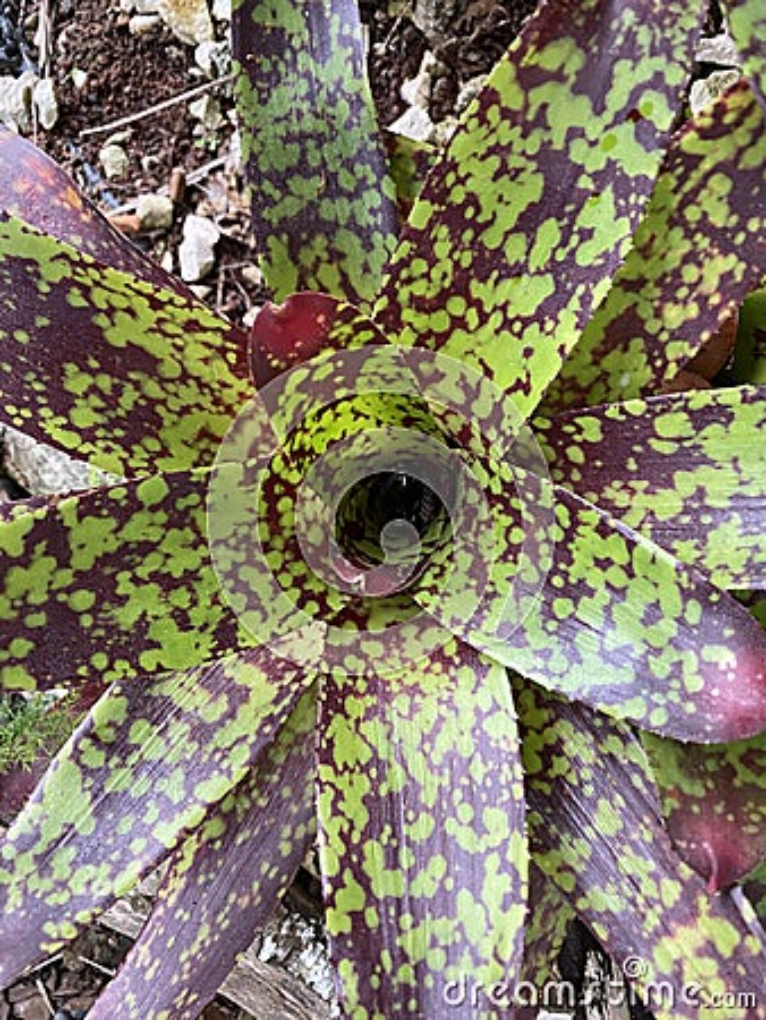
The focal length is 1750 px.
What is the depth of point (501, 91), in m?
0.485
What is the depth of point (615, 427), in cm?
51.6
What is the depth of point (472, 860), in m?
0.513
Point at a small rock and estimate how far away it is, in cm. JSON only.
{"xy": [198, 248], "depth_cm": 79.0}
